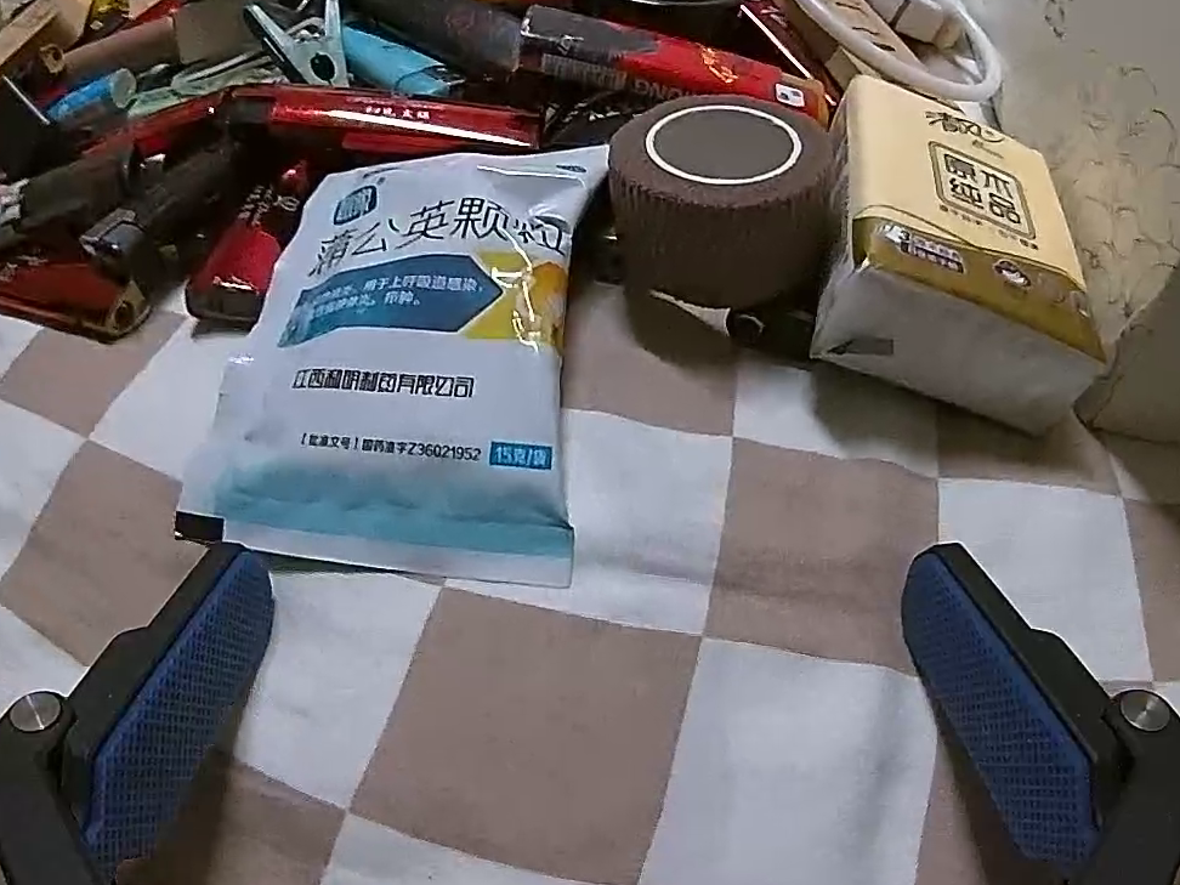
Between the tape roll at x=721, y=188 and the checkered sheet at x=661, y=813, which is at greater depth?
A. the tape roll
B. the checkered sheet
A

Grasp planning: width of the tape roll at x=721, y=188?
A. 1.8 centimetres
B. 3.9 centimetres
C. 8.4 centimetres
B

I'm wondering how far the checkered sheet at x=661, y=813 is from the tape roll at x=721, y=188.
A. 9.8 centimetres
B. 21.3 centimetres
A

